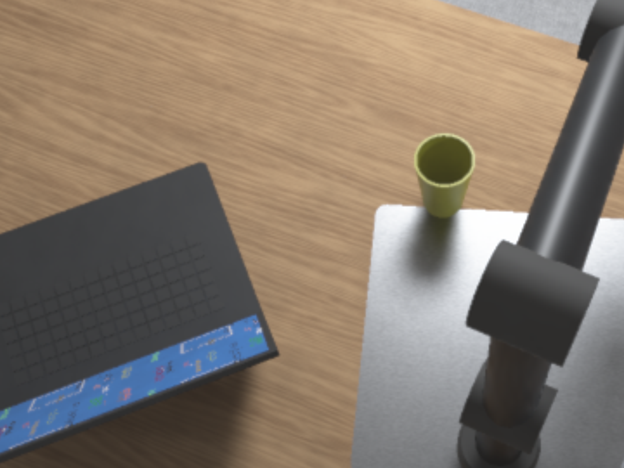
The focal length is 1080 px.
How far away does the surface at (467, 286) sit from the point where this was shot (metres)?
1.32 m
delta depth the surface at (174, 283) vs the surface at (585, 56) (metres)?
0.34 m
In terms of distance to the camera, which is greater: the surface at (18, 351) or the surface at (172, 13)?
the surface at (172, 13)
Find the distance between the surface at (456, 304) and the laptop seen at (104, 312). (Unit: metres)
0.43 m
